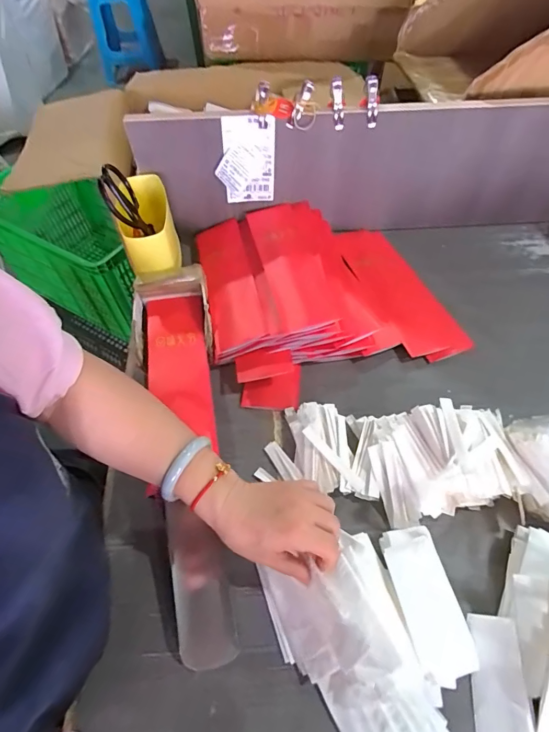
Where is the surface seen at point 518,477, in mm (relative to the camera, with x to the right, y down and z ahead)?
(258, 118, 422)

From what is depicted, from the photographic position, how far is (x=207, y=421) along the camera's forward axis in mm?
471

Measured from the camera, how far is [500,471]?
0.425 m

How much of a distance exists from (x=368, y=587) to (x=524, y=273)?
560 mm

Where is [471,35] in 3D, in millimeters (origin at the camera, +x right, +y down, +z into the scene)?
(442, -742, 898)

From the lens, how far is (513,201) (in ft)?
2.503

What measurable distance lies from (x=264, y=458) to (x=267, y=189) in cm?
43.3

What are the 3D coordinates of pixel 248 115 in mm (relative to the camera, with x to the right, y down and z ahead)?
(-37, -347, 555)

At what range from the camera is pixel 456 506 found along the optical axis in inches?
17.48

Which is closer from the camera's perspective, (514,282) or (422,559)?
(422,559)

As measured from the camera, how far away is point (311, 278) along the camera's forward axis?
1.851 feet

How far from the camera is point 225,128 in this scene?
566 millimetres

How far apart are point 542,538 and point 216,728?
0.361 metres

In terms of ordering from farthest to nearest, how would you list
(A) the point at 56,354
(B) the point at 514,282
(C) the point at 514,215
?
(C) the point at 514,215 > (B) the point at 514,282 > (A) the point at 56,354

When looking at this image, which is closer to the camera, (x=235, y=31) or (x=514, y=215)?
(x=514, y=215)

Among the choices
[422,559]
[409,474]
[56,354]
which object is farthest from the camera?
[409,474]

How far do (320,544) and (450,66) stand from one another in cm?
95.7

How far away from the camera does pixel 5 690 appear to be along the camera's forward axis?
0.231 metres

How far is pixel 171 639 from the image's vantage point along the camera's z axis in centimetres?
39.0

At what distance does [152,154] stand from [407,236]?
0.444 metres

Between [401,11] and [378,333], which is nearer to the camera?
[378,333]

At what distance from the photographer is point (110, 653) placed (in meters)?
0.379

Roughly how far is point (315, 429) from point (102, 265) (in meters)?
0.806
